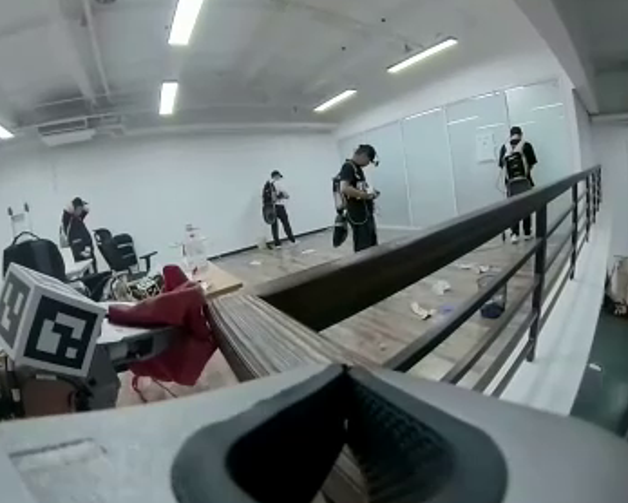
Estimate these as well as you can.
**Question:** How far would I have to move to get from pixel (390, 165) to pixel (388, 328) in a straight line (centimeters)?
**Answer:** about 433.3 cm

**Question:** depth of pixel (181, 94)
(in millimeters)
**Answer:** about 4632 mm

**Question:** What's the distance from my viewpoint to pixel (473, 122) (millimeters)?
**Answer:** about 3753 mm

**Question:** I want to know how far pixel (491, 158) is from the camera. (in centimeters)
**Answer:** about 366.3 cm

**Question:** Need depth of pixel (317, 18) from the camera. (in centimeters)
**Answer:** about 319.6 cm

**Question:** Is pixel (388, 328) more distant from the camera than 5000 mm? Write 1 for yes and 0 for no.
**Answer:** 0

